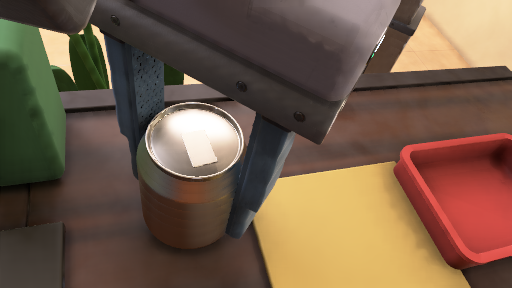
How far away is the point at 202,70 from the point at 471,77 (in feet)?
1.408

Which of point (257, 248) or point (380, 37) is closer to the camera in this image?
point (380, 37)

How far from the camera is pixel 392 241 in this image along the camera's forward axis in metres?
0.293

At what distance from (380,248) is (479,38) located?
2157 millimetres

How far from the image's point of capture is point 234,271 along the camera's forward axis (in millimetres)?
262

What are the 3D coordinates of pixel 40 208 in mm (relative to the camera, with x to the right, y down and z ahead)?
(-153, 46, 265)

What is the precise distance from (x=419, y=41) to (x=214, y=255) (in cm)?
222.9

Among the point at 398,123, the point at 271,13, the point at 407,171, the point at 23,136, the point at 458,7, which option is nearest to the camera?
the point at 271,13

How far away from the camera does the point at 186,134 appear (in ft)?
0.692

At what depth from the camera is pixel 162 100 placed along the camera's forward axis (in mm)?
223

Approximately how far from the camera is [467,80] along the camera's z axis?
454 millimetres

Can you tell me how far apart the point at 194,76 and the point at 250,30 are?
0.037 metres

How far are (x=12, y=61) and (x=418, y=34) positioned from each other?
2362mm

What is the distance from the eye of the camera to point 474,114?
421 millimetres

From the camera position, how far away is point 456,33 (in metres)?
2.152

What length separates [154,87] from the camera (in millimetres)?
209

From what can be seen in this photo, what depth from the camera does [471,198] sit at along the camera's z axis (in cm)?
33.9

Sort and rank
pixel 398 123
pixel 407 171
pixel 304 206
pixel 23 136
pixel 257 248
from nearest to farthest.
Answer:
pixel 23 136 → pixel 257 248 → pixel 304 206 → pixel 407 171 → pixel 398 123

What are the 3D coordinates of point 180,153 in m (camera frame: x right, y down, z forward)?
(-0.041, 0.005, 0.203)

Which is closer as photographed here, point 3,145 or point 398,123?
point 3,145

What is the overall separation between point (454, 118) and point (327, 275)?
25.3 centimetres

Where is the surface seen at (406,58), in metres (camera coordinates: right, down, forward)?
(0.816, -0.464, 2.021)

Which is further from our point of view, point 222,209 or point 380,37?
point 222,209
